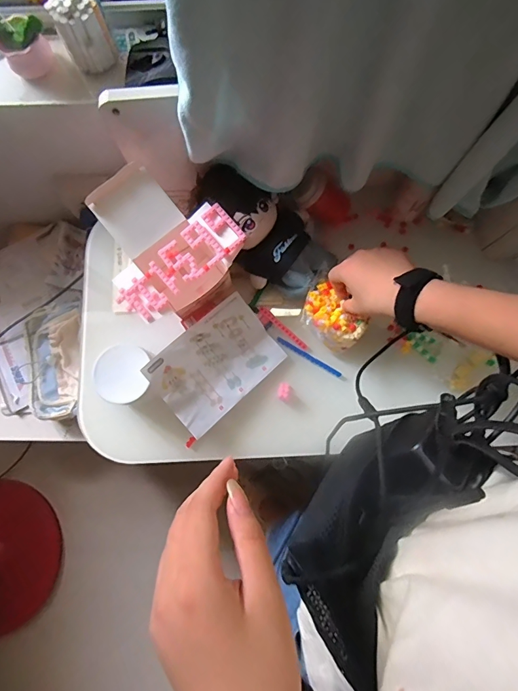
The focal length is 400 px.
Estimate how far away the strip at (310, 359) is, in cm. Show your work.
Edges: (276, 338), (343, 377)
Actual span ≈ 11.1 cm
Span in pixels = √((343 − 276)² + (377 − 338)²) = 78 px
Depth = focal length × actual span ÷ span in pixels = 400 × 11.1 ÷ 78 = 56.9 cm
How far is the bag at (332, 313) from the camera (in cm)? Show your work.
Edges: (308, 291), (355, 344)
Actual span ≈ 9.6 cm
Span in pixels = √((355 − 308)² + (344 − 291)²) = 71 px
Depth = focal length × actual span ÷ span in pixels = 400 × 9.6 ÷ 71 = 54.1 cm
